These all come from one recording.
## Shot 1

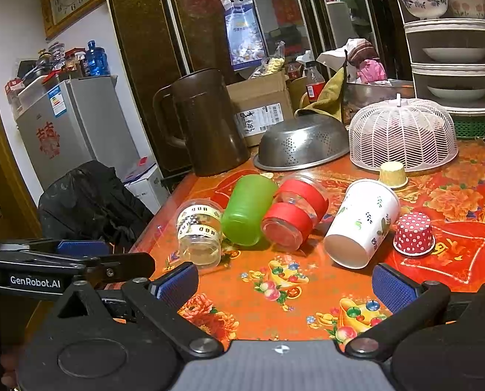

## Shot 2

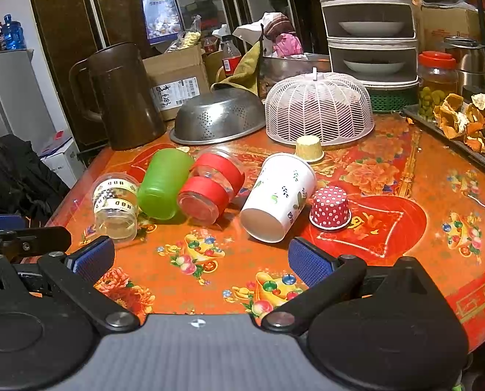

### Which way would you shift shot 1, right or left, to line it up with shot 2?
left

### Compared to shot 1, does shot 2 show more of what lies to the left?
no

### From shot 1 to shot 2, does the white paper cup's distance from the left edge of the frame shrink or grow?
shrink

